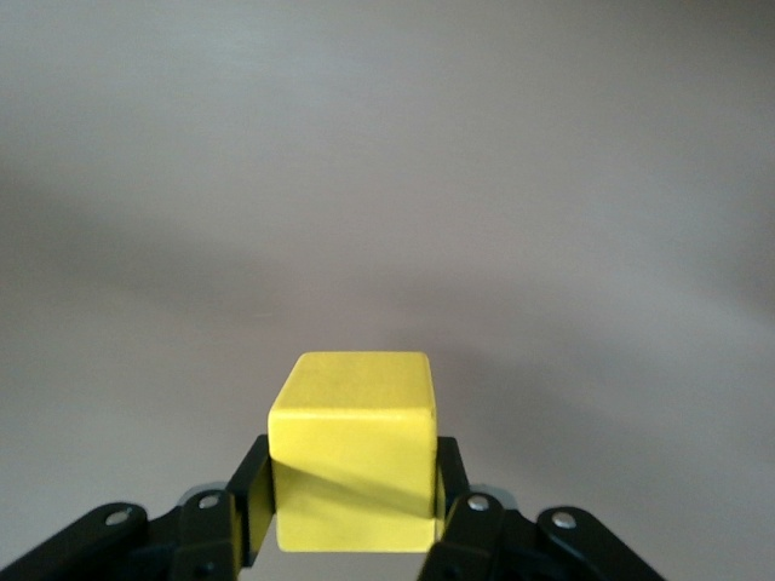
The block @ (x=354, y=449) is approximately 5 cm in width.
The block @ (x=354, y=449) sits 14 cm from the camera.
